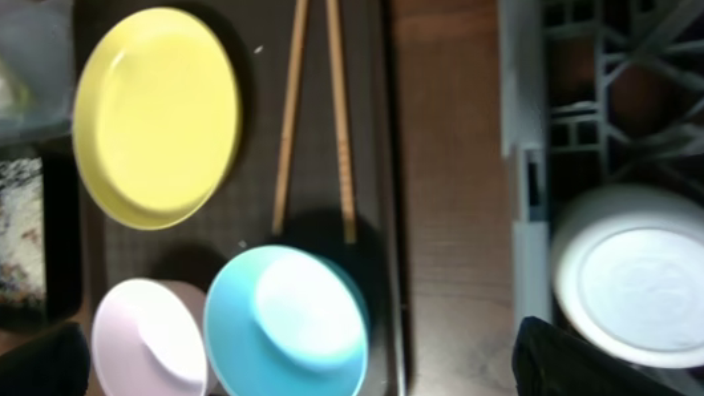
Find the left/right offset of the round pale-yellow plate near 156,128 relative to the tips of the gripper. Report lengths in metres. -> 0.123 metres to the left
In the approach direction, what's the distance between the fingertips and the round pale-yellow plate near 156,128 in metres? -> ~0.300 metres
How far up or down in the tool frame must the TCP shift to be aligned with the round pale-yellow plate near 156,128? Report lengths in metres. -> 0.029 metres down
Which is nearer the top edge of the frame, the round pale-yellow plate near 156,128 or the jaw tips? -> the round pale-yellow plate near 156,128
